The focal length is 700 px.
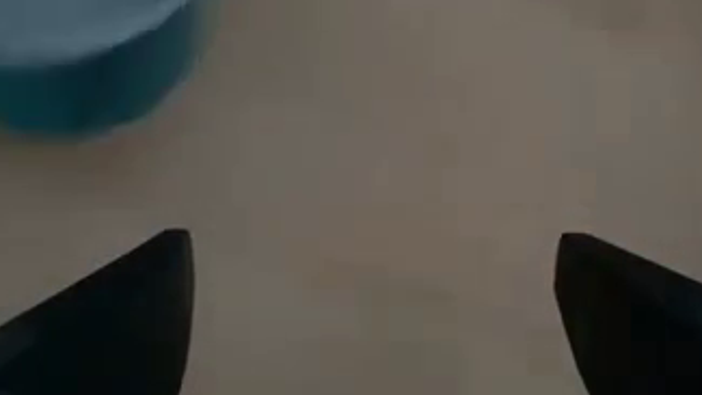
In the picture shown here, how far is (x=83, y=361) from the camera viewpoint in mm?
67

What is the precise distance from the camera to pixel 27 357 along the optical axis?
0.07 metres

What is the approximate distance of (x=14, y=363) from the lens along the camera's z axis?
6.5 cm

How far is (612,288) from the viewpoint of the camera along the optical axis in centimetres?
9.4

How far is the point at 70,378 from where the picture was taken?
65mm

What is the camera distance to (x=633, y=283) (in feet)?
0.30
